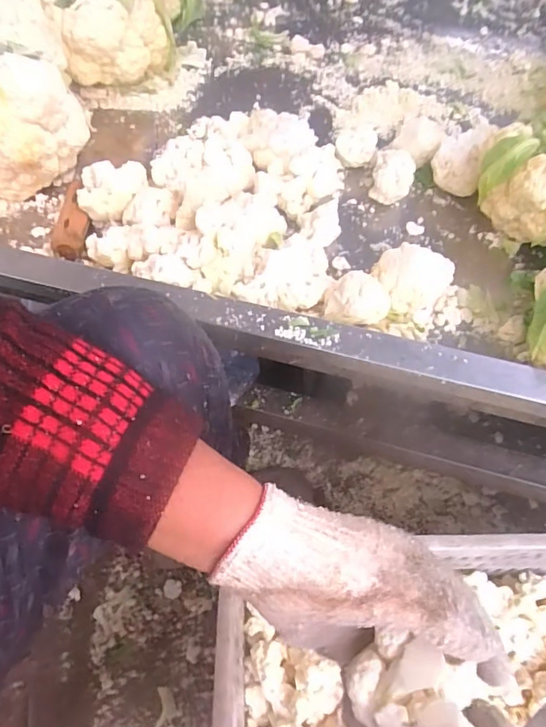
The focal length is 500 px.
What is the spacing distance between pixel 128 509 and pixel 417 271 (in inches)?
13.17

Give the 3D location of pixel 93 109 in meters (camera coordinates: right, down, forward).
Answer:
(-0.250, -0.354, 0.692)

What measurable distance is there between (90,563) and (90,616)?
7.0cm

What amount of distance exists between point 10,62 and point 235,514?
1.628 feet

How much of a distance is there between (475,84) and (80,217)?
588 mm

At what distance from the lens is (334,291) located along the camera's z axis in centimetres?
45.7

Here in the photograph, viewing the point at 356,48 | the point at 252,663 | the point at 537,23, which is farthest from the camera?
the point at 537,23

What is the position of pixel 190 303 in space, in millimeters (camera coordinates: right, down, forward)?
(-71, -52, 431)

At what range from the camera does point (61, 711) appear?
2.092ft

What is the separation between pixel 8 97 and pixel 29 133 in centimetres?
3.5

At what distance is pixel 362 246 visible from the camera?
55.5 centimetres

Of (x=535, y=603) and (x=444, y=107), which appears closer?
(x=535, y=603)

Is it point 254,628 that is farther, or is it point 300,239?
point 254,628

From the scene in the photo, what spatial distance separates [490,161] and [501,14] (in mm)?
538

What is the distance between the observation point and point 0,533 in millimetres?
330

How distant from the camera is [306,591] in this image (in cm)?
25.7

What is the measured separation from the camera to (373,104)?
0.677 meters

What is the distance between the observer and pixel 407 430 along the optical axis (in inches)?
23.21

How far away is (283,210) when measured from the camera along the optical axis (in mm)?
559

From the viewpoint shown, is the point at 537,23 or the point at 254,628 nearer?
the point at 254,628

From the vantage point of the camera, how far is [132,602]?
705 mm

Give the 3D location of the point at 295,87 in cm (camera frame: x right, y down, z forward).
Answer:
(3.2, -40.0, 71.9)

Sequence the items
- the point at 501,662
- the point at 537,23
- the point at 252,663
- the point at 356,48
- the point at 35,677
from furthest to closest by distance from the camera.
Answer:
the point at 537,23 → the point at 356,48 → the point at 35,677 → the point at 252,663 → the point at 501,662
